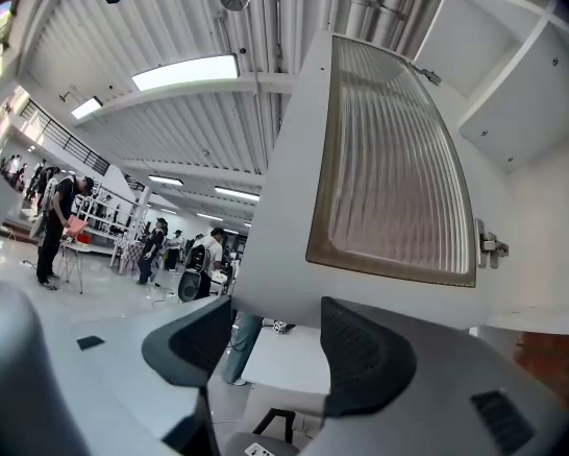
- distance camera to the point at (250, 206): 13.0 ft
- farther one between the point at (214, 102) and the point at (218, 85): the point at (214, 102)
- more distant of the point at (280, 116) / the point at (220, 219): the point at (220, 219)
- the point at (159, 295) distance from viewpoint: 8.5 ft
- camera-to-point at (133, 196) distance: 12.5 ft
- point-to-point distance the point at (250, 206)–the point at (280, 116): 8.4 ft
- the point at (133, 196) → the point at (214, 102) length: 15.1 ft
